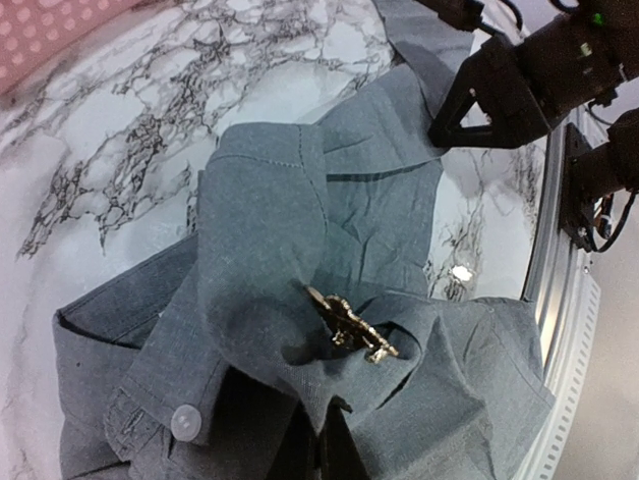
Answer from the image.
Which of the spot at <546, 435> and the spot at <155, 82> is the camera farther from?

spot at <546, 435>

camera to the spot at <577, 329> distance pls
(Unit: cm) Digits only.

30

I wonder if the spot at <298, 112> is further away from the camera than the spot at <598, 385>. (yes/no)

no

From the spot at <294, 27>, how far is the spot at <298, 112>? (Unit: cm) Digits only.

9

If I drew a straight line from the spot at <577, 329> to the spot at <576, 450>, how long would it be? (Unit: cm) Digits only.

14

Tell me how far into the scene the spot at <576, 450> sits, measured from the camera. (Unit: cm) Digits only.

27

